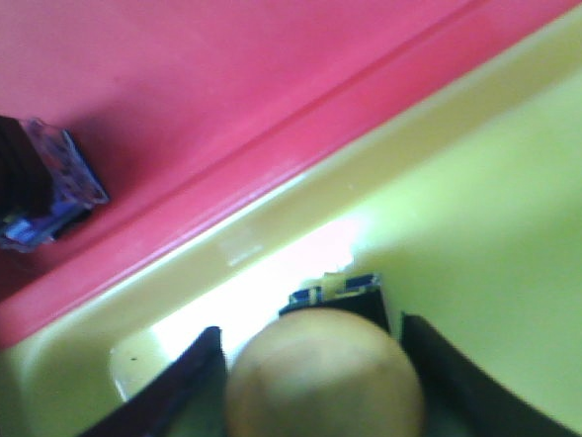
To turn away from the yellow tray at column 509, row 198, should the wrist camera pan right or left?

left

If the image were rotated a full 360 degrees, which side would the red tray at column 193, row 89 be on, right or left?

left

